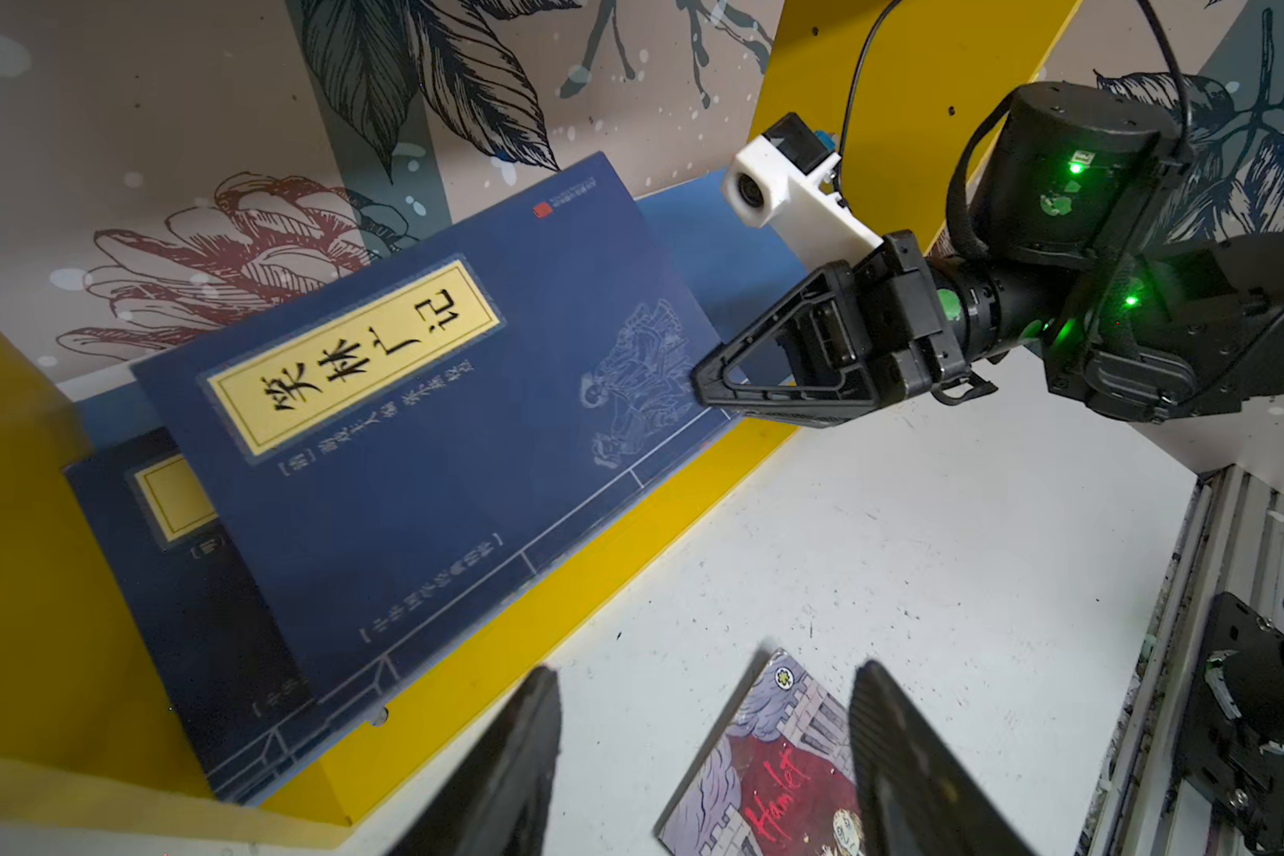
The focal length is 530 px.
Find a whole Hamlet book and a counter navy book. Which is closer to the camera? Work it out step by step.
Whole Hamlet book: at (767, 804), depth ≈ 32.7 cm
Counter navy book: at (419, 427), depth ≈ 19.6 cm
Comparison: 19.6 < 32.7
Closer to the camera: counter navy book
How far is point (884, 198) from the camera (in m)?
0.439
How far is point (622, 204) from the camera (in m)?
0.248
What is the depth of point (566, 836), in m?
0.303
